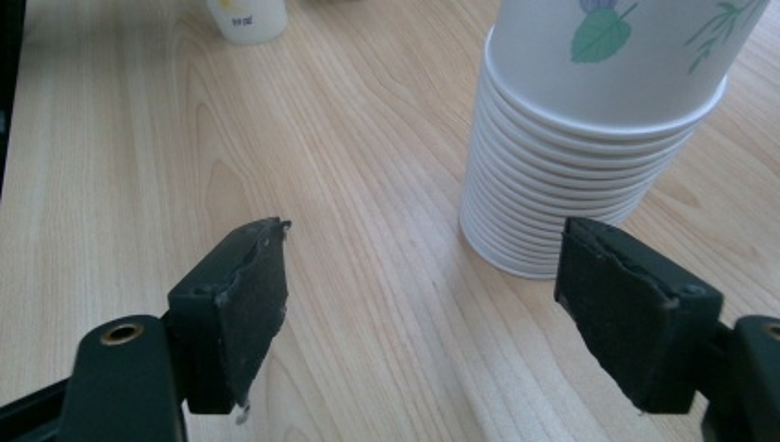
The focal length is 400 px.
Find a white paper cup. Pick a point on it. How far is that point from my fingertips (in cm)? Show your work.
Where the fingertips would meet: pixel (420, 244), depth ≈ 11.2 cm
White paper cup: pixel (251, 21), depth ≈ 29.6 cm
Forward = object depth - fingertip depth = 29.6 - 11.2 = 18.4 cm
Right of the fingertips ≈ -11.2 cm
Down from the fingertips ≈ -15.5 cm
Distance = sqrt(forward^2 + right^2 + down^2) = sqrt(18.4^2 + (-11.2)^2 + (-15.5)^2) = 26.5 cm
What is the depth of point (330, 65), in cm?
28.7
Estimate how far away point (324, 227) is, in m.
0.212
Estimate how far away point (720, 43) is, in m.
0.092
